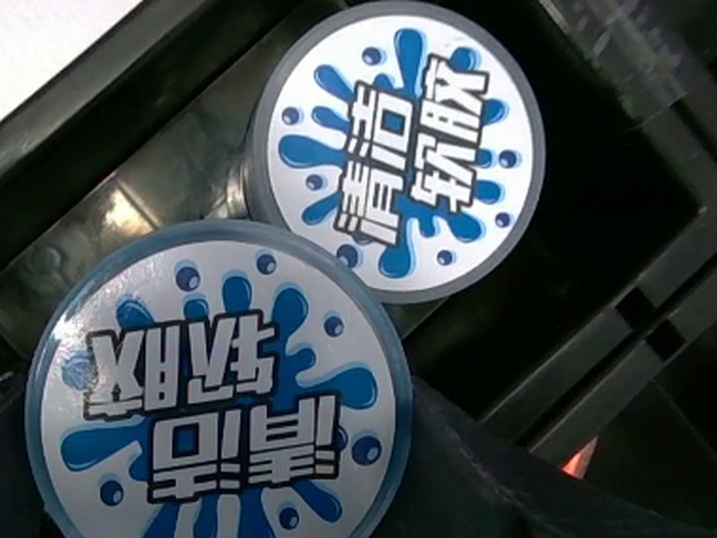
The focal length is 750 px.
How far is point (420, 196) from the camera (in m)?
0.155
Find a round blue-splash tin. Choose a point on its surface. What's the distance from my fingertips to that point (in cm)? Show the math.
Where the fingertips would meet: at (221, 387), depth ≈ 14.9 cm
Round blue-splash tin: at (220, 402), depth ≈ 11.9 cm
Ahead = object depth - fingertip depth = 11.9 - 14.9 = -3.0 cm
Right of the fingertips ≈ 0.1 cm
Down from the fingertips ≈ -0.1 cm
Distance = √(ahead² + right² + down²) = √((-3.0)² + 0.1² + (-0.1)²) = 3.0 cm
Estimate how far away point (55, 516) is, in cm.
11.7
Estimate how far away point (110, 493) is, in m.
0.117
